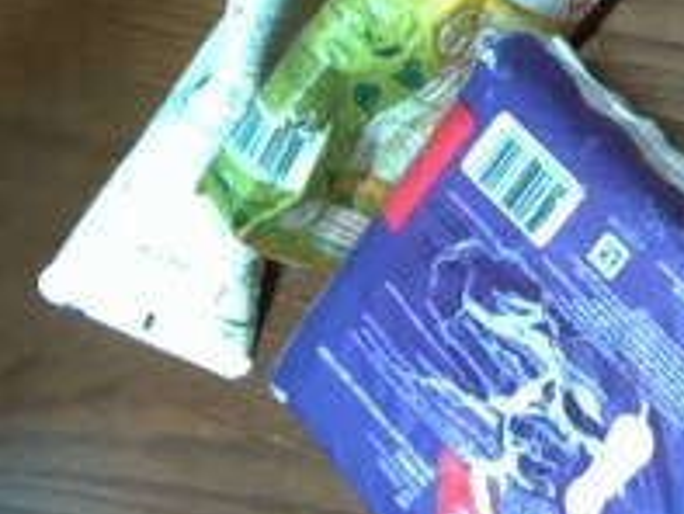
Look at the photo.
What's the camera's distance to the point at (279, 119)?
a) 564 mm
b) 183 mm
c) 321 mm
c
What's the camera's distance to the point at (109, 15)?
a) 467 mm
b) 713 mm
a
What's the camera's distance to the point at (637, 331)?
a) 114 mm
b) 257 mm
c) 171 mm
b
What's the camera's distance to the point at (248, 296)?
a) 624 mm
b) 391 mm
b
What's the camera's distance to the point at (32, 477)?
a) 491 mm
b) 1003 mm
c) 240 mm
a
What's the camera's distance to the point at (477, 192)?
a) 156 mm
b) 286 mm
b
